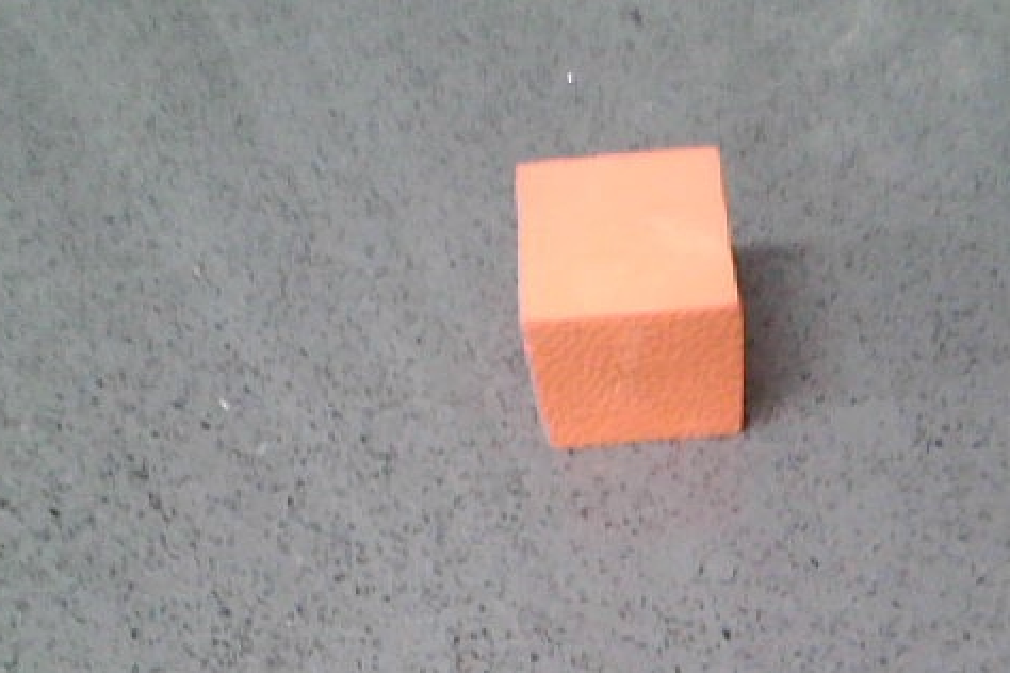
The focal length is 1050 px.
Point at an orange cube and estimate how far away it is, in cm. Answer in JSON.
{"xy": [631, 307], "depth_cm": 27.2}
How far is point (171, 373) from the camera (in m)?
0.348
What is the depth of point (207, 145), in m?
0.413
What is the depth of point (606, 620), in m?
0.289
